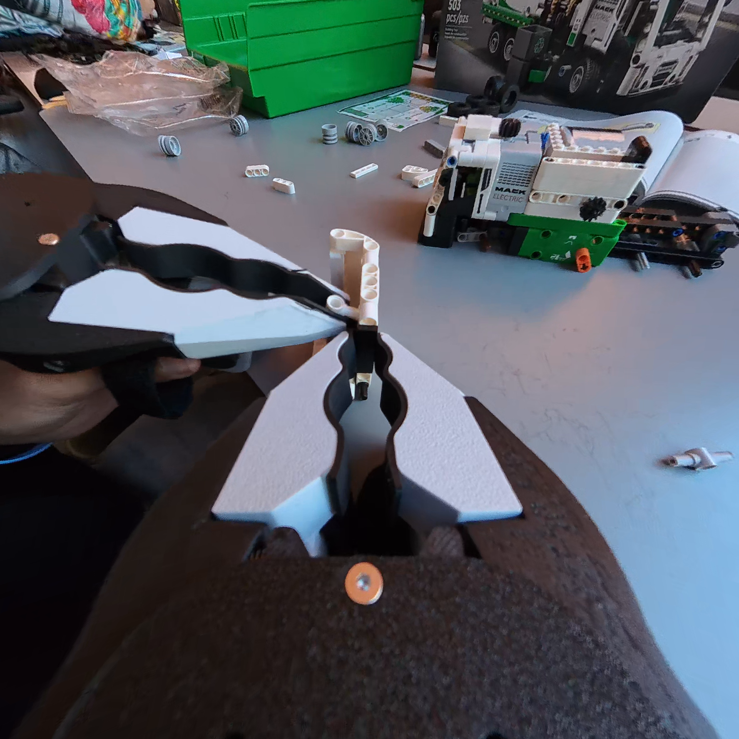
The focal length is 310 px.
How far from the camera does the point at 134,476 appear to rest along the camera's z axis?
0.27m

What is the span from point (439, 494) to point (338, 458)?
0.03 metres

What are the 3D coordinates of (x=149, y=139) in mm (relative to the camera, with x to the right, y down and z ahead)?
(-270, -283, 381)

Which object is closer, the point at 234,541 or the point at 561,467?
the point at 234,541

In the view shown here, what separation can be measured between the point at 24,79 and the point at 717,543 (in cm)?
115.1

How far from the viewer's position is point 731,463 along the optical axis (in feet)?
0.46

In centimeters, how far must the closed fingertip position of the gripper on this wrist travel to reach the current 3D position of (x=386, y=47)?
54.2

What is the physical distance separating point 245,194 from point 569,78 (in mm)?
463

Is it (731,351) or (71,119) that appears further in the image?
(71,119)

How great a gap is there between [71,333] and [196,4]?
0.63m

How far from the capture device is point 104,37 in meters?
0.69

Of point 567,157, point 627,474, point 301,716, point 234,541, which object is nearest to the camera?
point 301,716

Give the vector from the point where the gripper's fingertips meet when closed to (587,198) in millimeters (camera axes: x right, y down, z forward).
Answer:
(136, -91, 39)

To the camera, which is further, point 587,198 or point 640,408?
point 587,198

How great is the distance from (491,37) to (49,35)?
1.10 meters

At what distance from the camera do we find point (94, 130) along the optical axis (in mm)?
398

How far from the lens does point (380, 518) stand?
0.422ft

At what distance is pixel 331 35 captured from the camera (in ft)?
1.30

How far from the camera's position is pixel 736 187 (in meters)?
0.27

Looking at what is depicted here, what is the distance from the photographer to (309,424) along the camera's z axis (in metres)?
0.09

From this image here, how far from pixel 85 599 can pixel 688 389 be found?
12.82 inches

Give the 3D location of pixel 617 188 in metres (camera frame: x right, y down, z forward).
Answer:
(0.146, -0.107, 0.183)

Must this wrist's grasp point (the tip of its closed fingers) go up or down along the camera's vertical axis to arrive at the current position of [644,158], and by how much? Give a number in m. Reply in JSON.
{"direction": "up", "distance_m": 0.104}

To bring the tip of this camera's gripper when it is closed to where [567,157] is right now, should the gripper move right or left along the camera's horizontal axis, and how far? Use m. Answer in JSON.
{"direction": "right", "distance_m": 0.127}

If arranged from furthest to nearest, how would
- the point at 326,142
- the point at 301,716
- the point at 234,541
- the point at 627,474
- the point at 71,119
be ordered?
the point at 71,119 > the point at 326,142 > the point at 627,474 > the point at 234,541 > the point at 301,716

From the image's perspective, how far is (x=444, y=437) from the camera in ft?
0.27

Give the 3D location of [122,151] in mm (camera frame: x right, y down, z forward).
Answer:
(-285, -251, 358)
